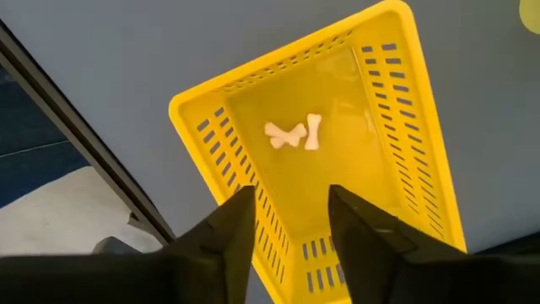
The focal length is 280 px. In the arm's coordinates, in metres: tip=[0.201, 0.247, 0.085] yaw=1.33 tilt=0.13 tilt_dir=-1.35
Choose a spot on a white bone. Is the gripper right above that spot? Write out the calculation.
White bone: pixel (314, 117)
Going straight down, the gripper lands at: (300, 130)
Gap right in the image ≈ 0.008 m
Gap up in the image ≈ 0.009 m
Image right, in the arm's axes = (cos(yaw), sin(yaw)) = (cos(1.33), sin(1.33)) = (0.238, 0.971)
Image up, in the arm's axes = (-sin(yaw), cos(yaw)) = (-0.971, 0.238)
Move = gap right × image right + gap up × image up = 0.008 × (0.238, 0.971) + 0.009 × (-0.971, 0.238) = (-0.007, 0.010) m
New position = tip + move = (0.201, 0.247) + (-0.007, 0.010) = (0.194, 0.257) m
Length of the move = √((-0.007)² + 0.010²) = 0.012 m
Lined up (within 0.02 m)? 0.012 < 0.02, so yes
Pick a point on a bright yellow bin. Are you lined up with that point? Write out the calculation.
Bright yellow bin: pixel (348, 74)
Going straight down, the gripper lands at: (300, 130)
Gap right in the image ≈ 0.027 m
Gap up in the image ≈ 0.037 m
Image right, in the arm's axes = (cos(yaw), sin(yaw)) = (cos(1.33), sin(1.33)) = (0.238, 0.971)
Image up, in the arm's axes = (-sin(yaw), cos(yaw)) = (-0.971, 0.238)
Move = gap right × image right + gap up × image up = 0.027 × (0.238, 0.971) + 0.037 × (-0.971, 0.238) = (-0.030, 0.035) m
New position = tip + move = (0.201, 0.247) + (-0.030, 0.035) = (0.171, 0.282) m
Length of the move = √((-0.030)² + 0.035²) = 0.046 m
Lined up (within 0.02 m)? 0.046 ≥ 0.02, so no
